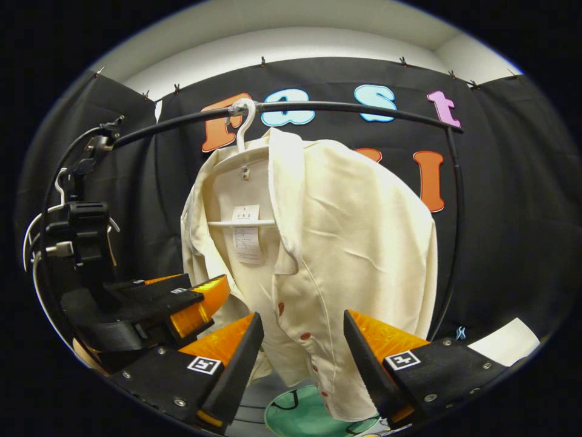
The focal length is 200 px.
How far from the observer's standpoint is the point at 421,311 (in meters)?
0.14

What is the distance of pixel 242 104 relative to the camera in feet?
0.76

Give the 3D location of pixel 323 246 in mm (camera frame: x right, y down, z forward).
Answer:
(32, 31, 186)

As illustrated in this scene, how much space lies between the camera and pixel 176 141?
2.843 feet

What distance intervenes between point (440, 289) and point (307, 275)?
104.0 cm

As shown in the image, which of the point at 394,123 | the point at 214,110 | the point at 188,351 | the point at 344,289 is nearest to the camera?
the point at 188,351

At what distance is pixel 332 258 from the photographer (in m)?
0.19

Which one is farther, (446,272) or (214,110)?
(446,272)

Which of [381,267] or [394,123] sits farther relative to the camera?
[394,123]

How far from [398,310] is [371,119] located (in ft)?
2.83

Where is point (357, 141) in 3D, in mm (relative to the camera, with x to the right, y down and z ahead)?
(282, -373, 729)

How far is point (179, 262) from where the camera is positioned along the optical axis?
880 millimetres

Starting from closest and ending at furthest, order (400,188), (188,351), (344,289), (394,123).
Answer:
(188,351) < (400,188) < (344,289) < (394,123)

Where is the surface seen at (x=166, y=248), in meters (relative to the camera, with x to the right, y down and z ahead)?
(-0.664, 0.175, 0.862)

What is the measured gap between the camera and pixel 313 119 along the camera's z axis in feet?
2.46

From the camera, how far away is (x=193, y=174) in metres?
0.89

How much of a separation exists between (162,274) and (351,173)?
3.521 feet

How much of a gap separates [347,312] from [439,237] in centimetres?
89.3

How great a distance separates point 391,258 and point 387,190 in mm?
65

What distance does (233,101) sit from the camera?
0.81 m

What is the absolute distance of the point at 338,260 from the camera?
0.601 feet

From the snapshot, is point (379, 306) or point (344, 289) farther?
point (344, 289)

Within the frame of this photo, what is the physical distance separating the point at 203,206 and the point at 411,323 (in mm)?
342
